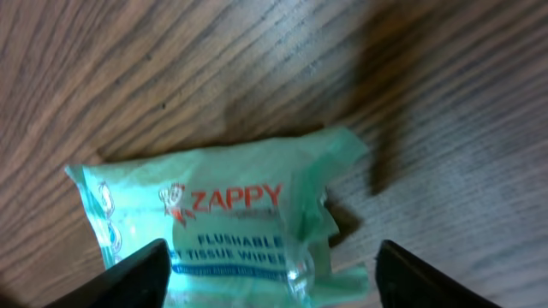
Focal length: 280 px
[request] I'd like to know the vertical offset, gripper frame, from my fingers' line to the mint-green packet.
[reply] 0.8 in up
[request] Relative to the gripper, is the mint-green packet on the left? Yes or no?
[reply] yes
